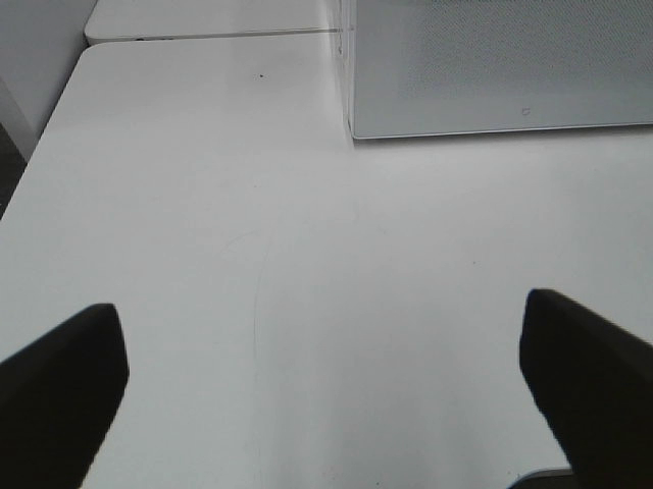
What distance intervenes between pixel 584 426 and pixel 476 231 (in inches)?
14.81

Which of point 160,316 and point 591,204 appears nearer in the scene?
point 160,316

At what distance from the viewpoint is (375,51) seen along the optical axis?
1.487ft

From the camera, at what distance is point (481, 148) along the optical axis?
0.537 m

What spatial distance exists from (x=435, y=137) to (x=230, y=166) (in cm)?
22.4

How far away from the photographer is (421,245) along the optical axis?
45.5cm

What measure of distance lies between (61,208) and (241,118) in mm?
211

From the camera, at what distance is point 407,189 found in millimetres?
500

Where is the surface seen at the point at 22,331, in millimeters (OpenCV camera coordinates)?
(-242, 88, 408)

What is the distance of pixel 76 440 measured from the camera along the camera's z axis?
9.9cm

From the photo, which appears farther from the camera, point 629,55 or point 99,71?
point 99,71

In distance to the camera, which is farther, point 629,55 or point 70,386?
point 629,55

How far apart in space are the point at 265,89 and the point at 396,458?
1.459 feet

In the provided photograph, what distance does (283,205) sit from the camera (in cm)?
49.1

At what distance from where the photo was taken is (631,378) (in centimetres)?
8.4

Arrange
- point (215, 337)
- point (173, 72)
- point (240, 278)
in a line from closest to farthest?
point (215, 337), point (240, 278), point (173, 72)

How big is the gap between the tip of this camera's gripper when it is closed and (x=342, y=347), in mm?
278

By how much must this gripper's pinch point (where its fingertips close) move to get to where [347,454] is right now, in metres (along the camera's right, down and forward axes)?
(0.015, 0.124, 0.219)

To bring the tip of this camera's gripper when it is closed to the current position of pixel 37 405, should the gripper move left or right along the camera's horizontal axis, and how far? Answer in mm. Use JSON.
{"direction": "left", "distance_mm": 49}

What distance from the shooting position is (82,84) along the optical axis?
0.639 m

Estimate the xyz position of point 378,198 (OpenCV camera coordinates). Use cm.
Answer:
(5.2, -2.4, 49.4)

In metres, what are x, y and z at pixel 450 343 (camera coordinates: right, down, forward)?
(0.097, 0.094, 0.391)

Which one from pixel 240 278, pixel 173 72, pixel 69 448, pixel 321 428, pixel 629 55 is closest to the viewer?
pixel 69 448

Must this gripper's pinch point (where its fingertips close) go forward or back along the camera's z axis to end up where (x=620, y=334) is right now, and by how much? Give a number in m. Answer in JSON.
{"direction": "back", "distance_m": 0.025}

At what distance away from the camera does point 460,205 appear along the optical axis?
485 millimetres

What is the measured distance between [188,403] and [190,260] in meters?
0.131

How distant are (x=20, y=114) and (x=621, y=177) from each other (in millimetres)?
634
